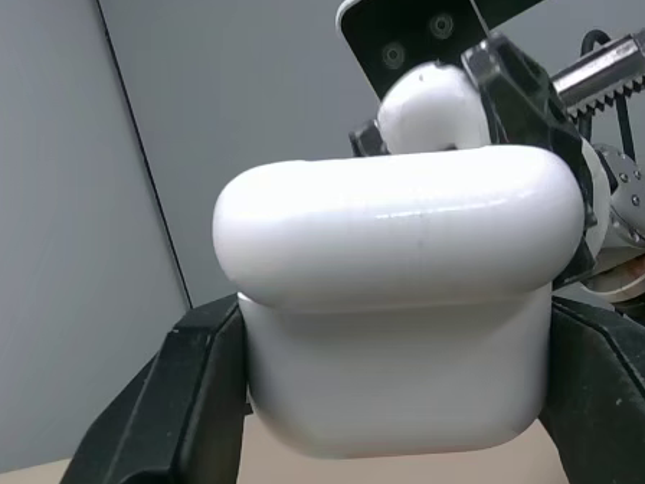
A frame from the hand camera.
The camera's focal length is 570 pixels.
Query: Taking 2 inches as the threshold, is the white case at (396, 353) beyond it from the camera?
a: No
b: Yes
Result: b
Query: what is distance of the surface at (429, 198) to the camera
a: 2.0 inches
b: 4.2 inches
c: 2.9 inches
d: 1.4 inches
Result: c
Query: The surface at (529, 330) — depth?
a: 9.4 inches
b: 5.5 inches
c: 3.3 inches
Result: c
